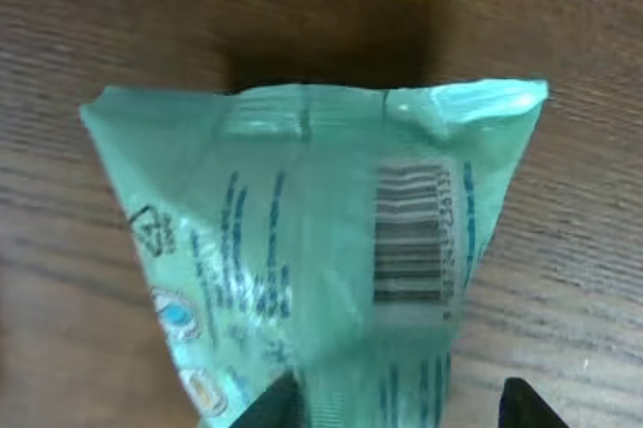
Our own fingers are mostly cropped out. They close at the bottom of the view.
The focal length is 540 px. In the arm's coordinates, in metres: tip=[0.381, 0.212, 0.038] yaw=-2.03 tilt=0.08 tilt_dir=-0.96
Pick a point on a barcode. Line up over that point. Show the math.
Barcode: pixel (412, 238)
Where the gripper would land: (392, 408)
Offset right in the picture ≈ 0.003 m
Offset up in the picture ≈ 0.032 m
Picture right, in the arm's axes = (cos(yaw), sin(yaw)) = (cos(-2.03), sin(-2.03)) = (-0.443, -0.896)
Picture up, in the arm's axes = (-sin(yaw), cos(yaw)) = (0.896, -0.443)
Move = offset right * picture right + offset up * picture up = 0.003 * (-0.443, -0.896) + 0.032 * (0.896, -0.443) = (0.027, -0.017) m
Target = tip + move = (0.381, 0.212) + (0.027, -0.017) = (0.408, 0.195) m
Length of the move = sqrt(0.027^2 + (-0.017)^2) = 0.032 m
Already lined up (within 0.02 m)? 0.032 >= 0.02, so no
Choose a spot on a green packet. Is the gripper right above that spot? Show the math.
Green packet: pixel (316, 230)
Where the gripper would land: (392, 408)
Offset right in the picture ≈ -0.012 m
Offset up in the picture ≈ 0.033 m
Picture right, in the arm's axes = (cos(yaw), sin(yaw)) = (cos(-2.03), sin(-2.03)) = (-0.443, -0.896)
Picture up, in the arm's axes = (-sin(yaw), cos(yaw)) = (0.896, -0.443)
Move = offset right * picture right + offset up * picture up = -0.012 * (-0.443, -0.896) + 0.033 * (0.896, -0.443) = (0.035, -0.004) m
Target = tip + move = (0.381, 0.212) + (0.035, -0.004) = (0.416, 0.208) m
Length of the move = sqrt(0.035^2 + (-0.004)^2) = 0.035 m
Lined up (within 0.02 m)? 0.035 >= 0.02, so no
